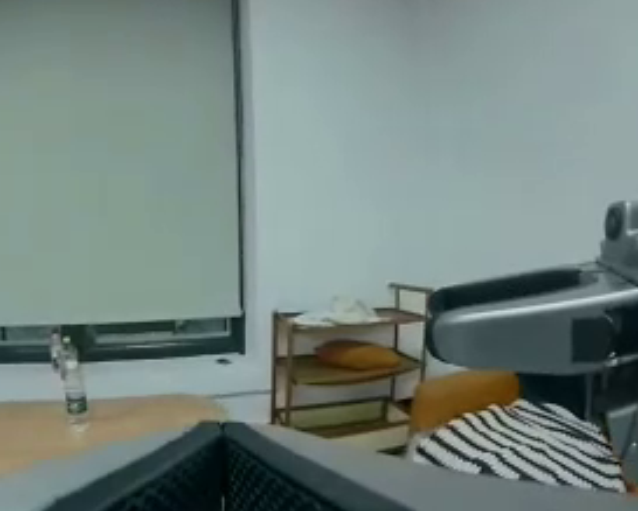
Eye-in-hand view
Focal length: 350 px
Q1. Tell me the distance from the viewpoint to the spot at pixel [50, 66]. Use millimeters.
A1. Looks like 1295mm.

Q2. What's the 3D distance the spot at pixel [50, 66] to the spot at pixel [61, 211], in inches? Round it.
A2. I'd say 30in.

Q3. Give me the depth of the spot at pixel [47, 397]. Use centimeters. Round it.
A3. Depth: 123cm.

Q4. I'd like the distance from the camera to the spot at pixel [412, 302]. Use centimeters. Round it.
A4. Roughly 196cm from the viewpoint.

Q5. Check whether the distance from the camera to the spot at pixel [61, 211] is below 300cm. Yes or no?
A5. yes

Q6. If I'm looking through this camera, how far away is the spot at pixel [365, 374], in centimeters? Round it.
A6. I'd say 156cm.

